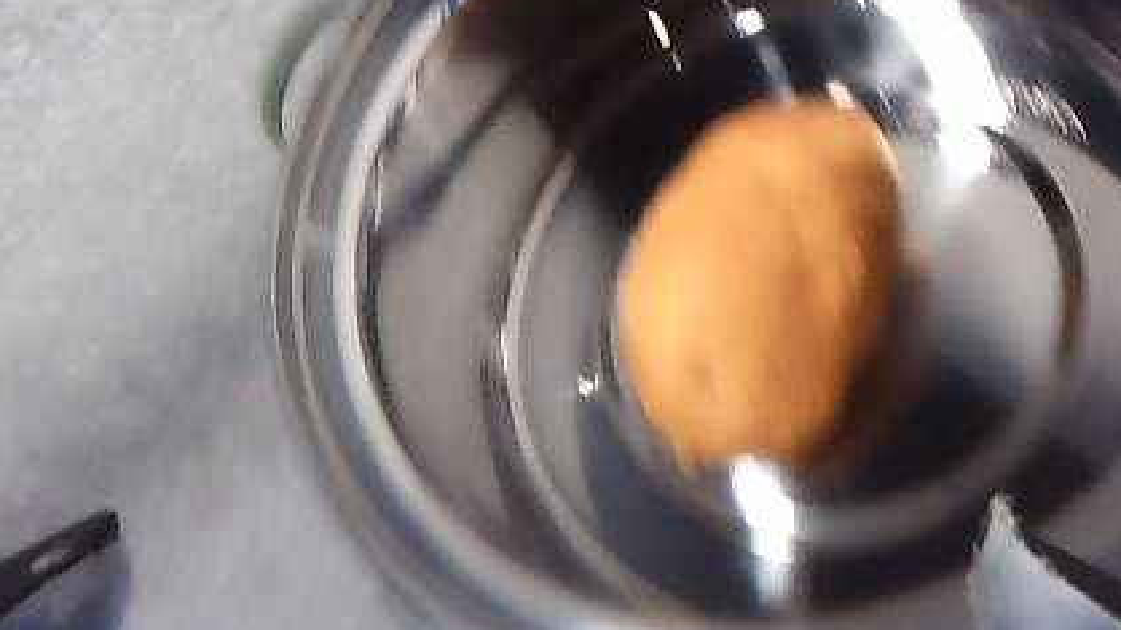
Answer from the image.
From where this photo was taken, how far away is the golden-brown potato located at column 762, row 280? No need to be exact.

about 28 centimetres

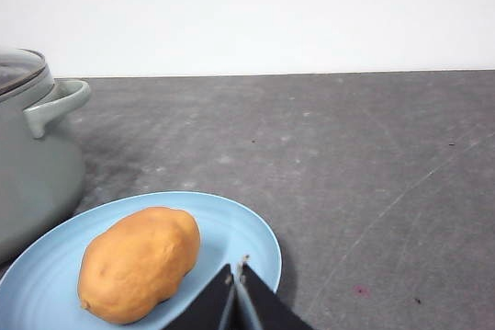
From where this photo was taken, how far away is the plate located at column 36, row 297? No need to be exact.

about 30 centimetres

